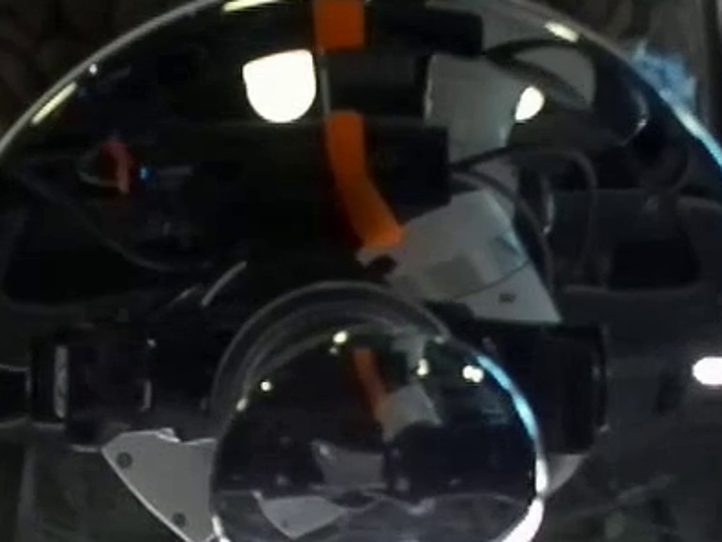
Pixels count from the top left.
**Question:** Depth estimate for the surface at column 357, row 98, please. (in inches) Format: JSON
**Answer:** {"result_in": 7.2}

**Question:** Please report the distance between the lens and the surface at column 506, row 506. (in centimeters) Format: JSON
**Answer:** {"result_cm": 18.5}

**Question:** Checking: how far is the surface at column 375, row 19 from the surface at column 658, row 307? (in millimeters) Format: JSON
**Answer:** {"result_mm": 55}

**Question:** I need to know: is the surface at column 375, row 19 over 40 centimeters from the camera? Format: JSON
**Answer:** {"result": false}

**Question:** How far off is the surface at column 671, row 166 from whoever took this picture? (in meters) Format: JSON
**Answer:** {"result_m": 0.192}

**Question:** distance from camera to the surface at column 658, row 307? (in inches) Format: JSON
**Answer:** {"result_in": 7.6}

